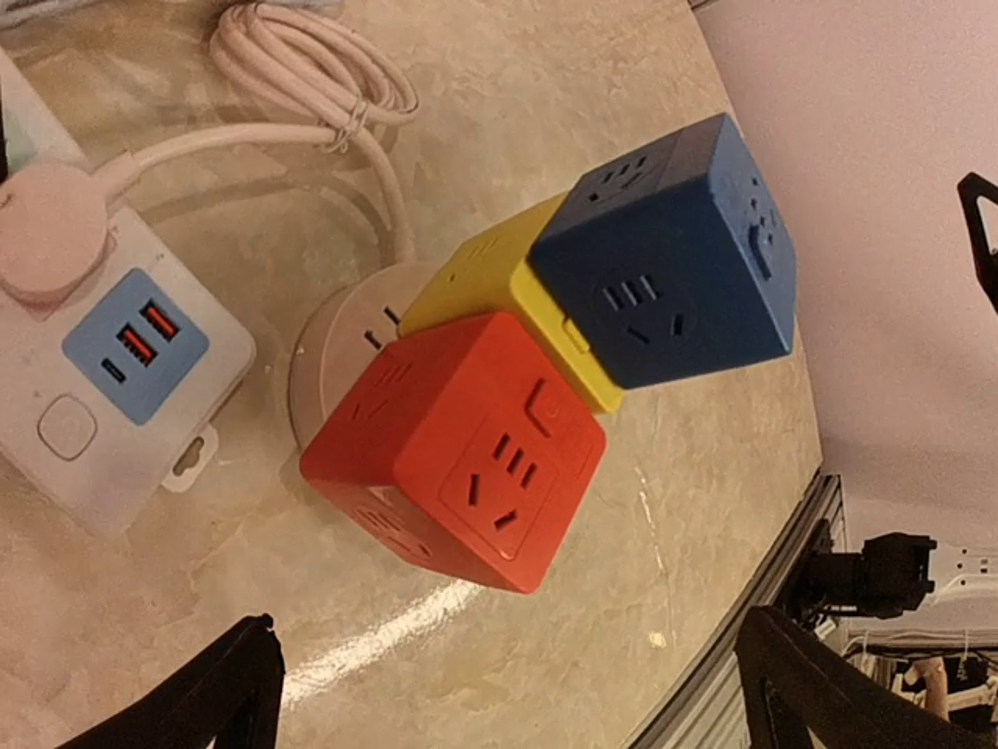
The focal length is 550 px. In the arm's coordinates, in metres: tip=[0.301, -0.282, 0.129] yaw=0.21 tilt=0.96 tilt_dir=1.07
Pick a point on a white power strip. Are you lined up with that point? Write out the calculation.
White power strip: at (117, 390)
Spot straight below the gripper: (278, 571)
Gap right in the image: about -0.063 m
Gap up in the image: about 0.054 m
Image right, in the arm's axes = (cos(yaw), sin(yaw)) = (cos(0.21), sin(0.21)) = (0.978, 0.208)
Image up, in the arm's axes = (-sin(yaw), cos(yaw)) = (-0.208, 0.978)
Move = gap right * image right + gap up * image up = -0.063 * (0.978, 0.208) + 0.054 * (-0.208, 0.978) = (-0.073, 0.040) m
Target = tip + move = (0.301, -0.282) + (-0.073, 0.040) = (0.228, -0.242) m
Length of the move = sqrt((-0.073)^2 + 0.040^2) = 0.083 m
Lined up (within 0.02 m)? 0.083 >= 0.02, so no
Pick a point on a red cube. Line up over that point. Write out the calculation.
Red cube: at (454, 451)
Spot straight below the gripper: (278, 571)
Gap right in the image: about 0.013 m
Gap up in the image: about 0.040 m
Image right, in the arm's axes = (cos(yaw), sin(yaw)) = (cos(0.21), sin(0.21)) = (0.978, 0.208)
Image up, in the arm's axes = (-sin(yaw), cos(yaw)) = (-0.208, 0.978)
Move = gap right * image right + gap up * image up = 0.013 * (0.978, 0.208) + 0.040 * (-0.208, 0.978) = (0.004, 0.042) m
Target = tip + move = (0.301, -0.282) + (0.004, 0.042) = (0.305, -0.240) m
Length of the move = sqrt(0.004^2 + 0.042^2) = 0.042 m
Already lined up (within 0.02 m)? 0.042 >= 0.02, so no
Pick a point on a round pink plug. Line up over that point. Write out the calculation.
Round pink plug: at (49, 228)
Spot straight below the gripper: (278, 571)
Gap right in the image: about -0.091 m
Gap up in the image: about 0.092 m
Image right, in the arm's axes = (cos(yaw), sin(yaw)) = (cos(0.21), sin(0.21)) = (0.978, 0.208)
Image up, in the arm's axes = (-sin(yaw), cos(yaw)) = (-0.208, 0.978)
Move = gap right * image right + gap up * image up = -0.091 * (0.978, 0.208) + 0.092 * (-0.208, 0.978) = (-0.108, 0.071) m
Target = tip + move = (0.301, -0.282) + (-0.108, 0.071) = (0.193, -0.211) m
Length of the move = sqrt((-0.108)^2 + 0.071^2) = 0.129 m
Already lined up (within 0.02 m)? 0.129 >= 0.02, so no
